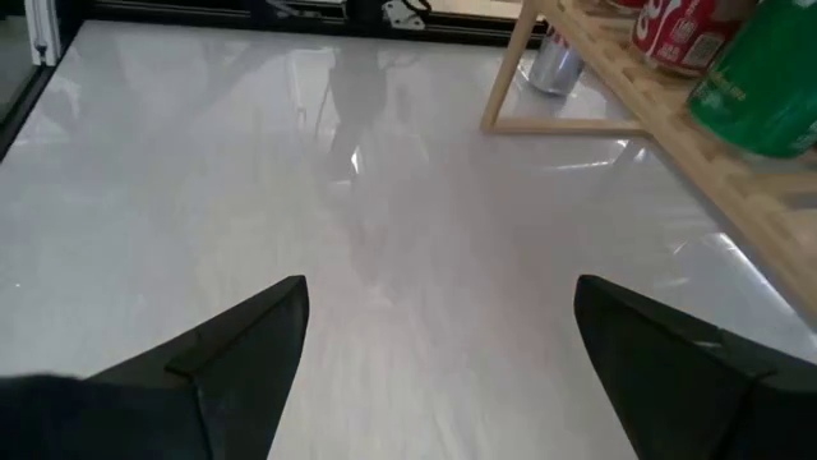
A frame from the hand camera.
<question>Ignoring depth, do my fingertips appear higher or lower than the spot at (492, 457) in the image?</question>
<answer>Higher</answer>
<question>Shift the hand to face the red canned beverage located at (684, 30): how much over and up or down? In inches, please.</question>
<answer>6.7 inches right and 3.3 inches up</answer>
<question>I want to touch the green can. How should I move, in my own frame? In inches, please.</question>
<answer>6.7 inches right, 1.7 inches up and 5.0 inches forward</answer>
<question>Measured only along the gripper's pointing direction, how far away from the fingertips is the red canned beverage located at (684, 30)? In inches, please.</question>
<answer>About 7.9 inches</answer>
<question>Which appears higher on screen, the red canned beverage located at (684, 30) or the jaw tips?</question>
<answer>The red canned beverage located at (684, 30)</answer>
